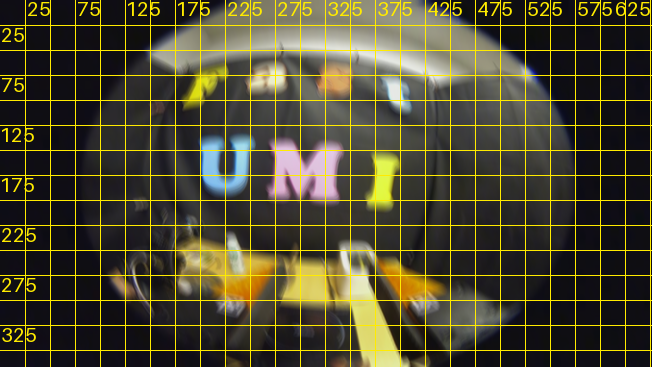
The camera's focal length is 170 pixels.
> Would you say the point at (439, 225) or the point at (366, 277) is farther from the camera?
My answer is the point at (439, 225).
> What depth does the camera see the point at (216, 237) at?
Close to 82.3 centimetres.
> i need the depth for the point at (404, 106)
Maybe 95.1 centimetres.
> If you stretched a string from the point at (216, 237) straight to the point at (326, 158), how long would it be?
Best guess: 85.2 centimetres.
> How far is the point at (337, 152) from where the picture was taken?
The point at (337, 152) sits about 89.8 centimetres away.
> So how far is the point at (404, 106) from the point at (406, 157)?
Estimated: 41.9 centimetres.
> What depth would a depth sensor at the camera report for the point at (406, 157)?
About 94.7 centimetres from the camera.
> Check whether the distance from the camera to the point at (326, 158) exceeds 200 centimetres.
No.
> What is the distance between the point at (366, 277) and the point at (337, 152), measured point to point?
Just about 69.7 centimetres.
